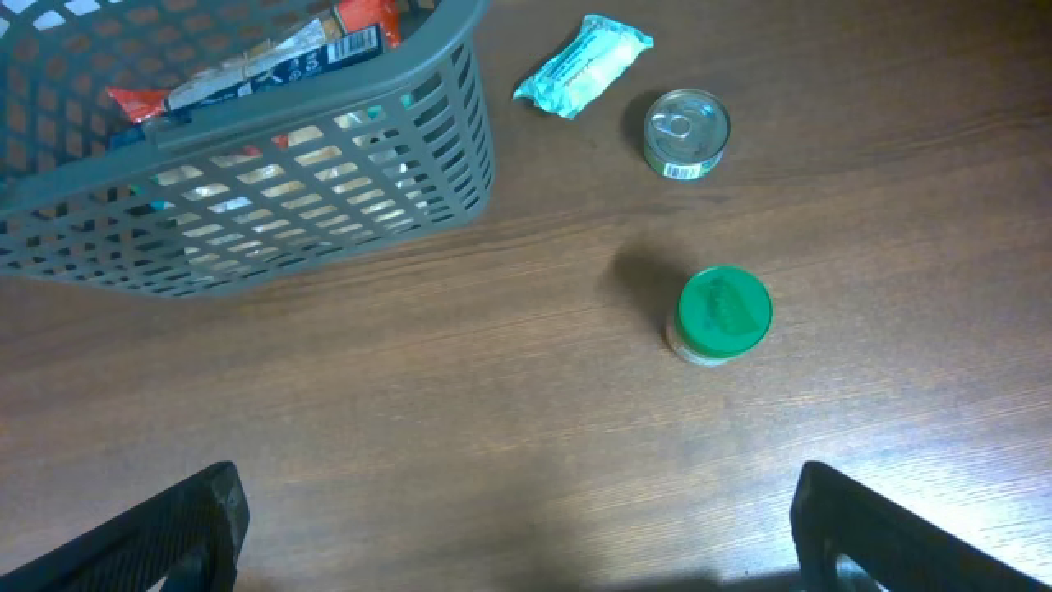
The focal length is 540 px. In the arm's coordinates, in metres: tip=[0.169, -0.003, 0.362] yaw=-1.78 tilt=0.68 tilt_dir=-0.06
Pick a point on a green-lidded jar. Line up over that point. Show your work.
Green-lidded jar: at (720, 318)
Going straight down, the gripper lands at: (577, 439)
Offset right in the image ≈ 0.107 m
Offset up in the image ≈ 0.086 m
Image right, in the arm's axes = (cos(yaw), sin(yaw)) = (cos(-1.78), sin(-1.78)) = (-0.208, -0.978)
Image up, in the arm's axes = (-sin(yaw), cos(yaw)) = (0.978, -0.208)
Move = offset right × image right + offset up × image up = 0.107 × (-0.208, -0.978) + 0.086 × (0.978, -0.208) = (0.062, -0.123) m
Target = tip + move = (0.169, -0.003) + (0.062, -0.123) = (0.231, -0.126) m
Length of the move = √(0.062² + (-0.123)²) = 0.138 m
Already lined up (within 0.02 m)? 0.138 ≥ 0.02, so no
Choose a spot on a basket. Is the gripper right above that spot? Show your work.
Basket: at (194, 212)
Going straight down, the gripper lands at: (577, 439)
Offset right in the image ≈ -0.228 m
Offset up in the image ≈ 0.138 m
Image right, in the arm's axes = (cos(yaw), sin(yaw)) = (cos(-1.78), sin(-1.78)) = (-0.208, -0.978)
Image up, in the arm's axes = (-sin(yaw), cos(yaw)) = (0.978, -0.208)
Move = offset right × image right + offset up × image up = -0.228 × (-0.208, -0.978) + 0.138 × (0.978, -0.208) = (0.182, 0.194) m
Target = tip + move = (0.169, -0.003) + (0.182, 0.194) = (0.351, 0.191) m
Length of the move = √(0.182² + 0.194²) = 0.266 m
Lined up (within 0.02 m)? 0.266 ≥ 0.02, so no
